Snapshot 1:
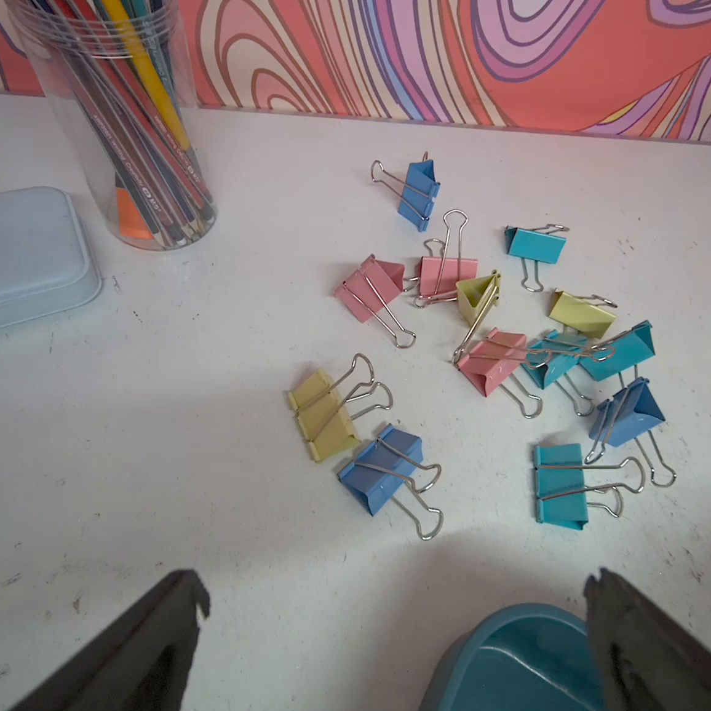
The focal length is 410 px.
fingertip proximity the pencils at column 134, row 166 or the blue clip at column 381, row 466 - the blue clip
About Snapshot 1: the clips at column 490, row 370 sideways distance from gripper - right: 8 cm
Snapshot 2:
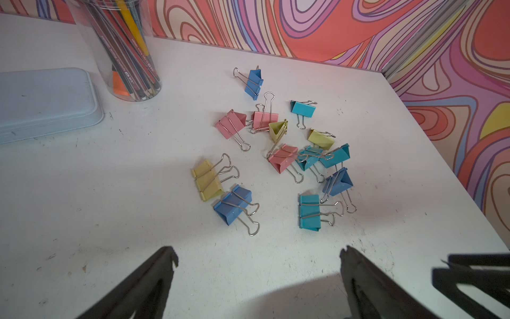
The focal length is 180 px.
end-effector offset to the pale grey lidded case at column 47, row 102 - left: 27 cm / up: 4 cm / forward: 18 cm
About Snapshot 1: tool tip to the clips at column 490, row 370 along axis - 21 cm
